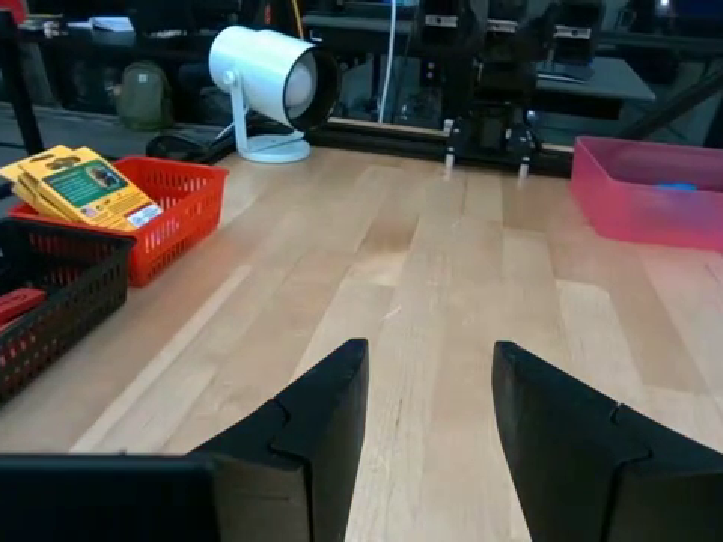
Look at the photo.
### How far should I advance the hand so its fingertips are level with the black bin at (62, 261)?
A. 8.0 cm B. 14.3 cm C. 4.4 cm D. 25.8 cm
D.

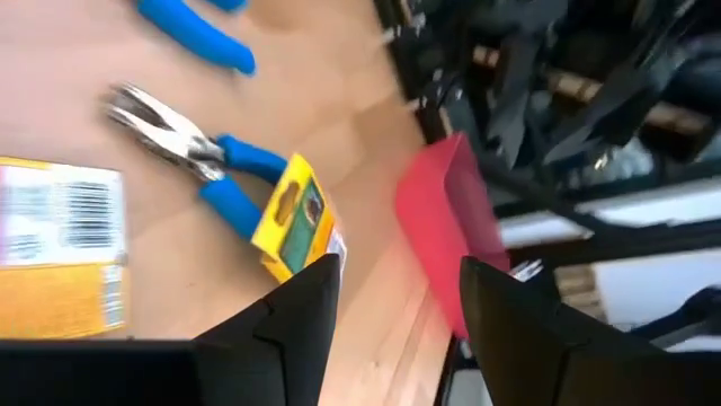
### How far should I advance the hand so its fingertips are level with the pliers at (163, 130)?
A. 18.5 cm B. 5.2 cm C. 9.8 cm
C.

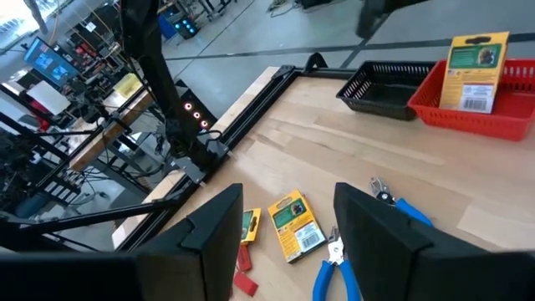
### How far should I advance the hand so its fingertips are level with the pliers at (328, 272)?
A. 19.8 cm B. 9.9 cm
A.

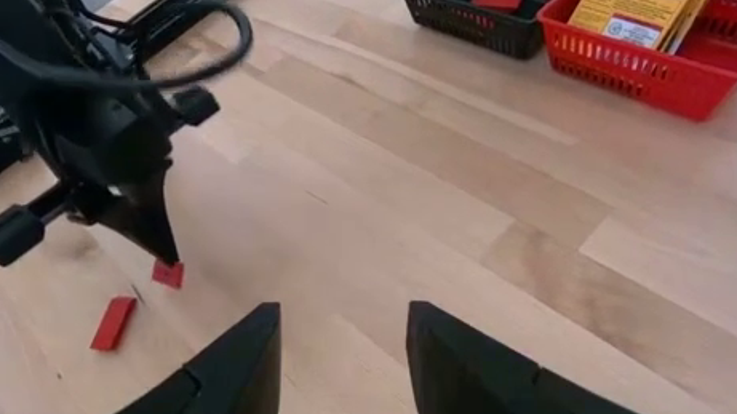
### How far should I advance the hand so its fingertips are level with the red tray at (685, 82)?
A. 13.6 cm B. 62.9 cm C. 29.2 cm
C.

